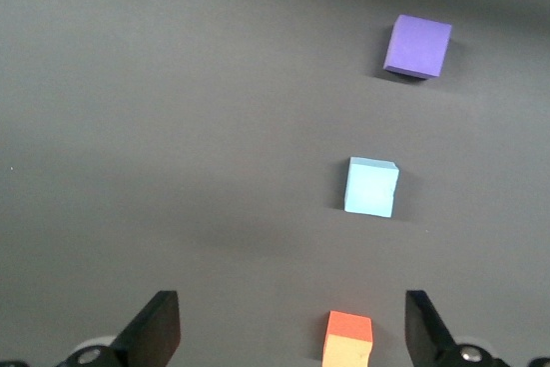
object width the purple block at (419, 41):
6.4 centimetres
